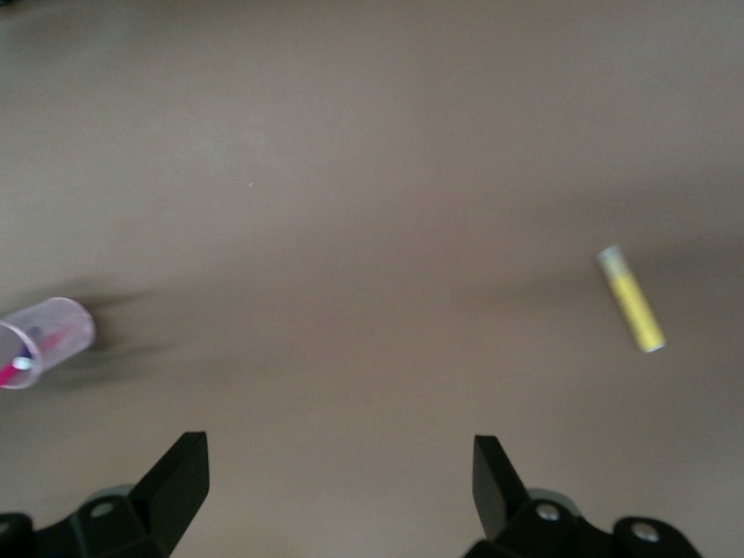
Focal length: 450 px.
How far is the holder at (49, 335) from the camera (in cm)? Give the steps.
Real span ≈ 8.2 cm
Opposite edges: (27, 308), (53, 368)
Span in the image = √((53 − 27)² + (368 − 308)²) = 65 px
Depth = focal length × real span / span in the image = 450 × 8.2 / 65 = 56.8 cm
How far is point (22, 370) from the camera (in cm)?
54.6
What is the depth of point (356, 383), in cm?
58.7
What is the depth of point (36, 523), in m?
0.744
